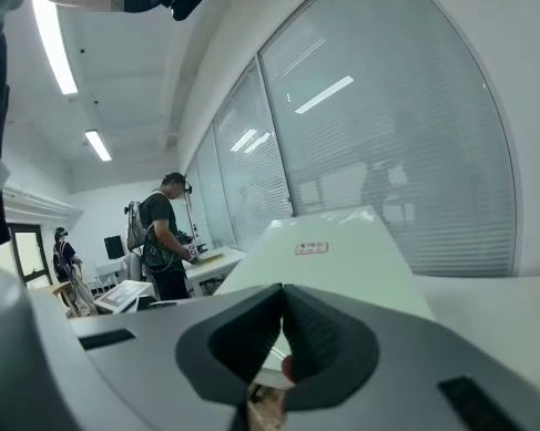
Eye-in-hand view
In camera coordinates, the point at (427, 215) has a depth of 0.48 m.
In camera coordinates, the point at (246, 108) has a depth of 1.25 m.
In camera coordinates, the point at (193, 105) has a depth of 2.40 m.
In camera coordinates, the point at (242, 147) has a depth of 1.42 m.
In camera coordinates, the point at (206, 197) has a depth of 2.55 m.
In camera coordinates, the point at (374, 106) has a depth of 0.53 m.
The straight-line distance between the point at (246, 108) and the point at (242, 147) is 0.35 m.
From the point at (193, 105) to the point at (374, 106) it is 2.94 m.
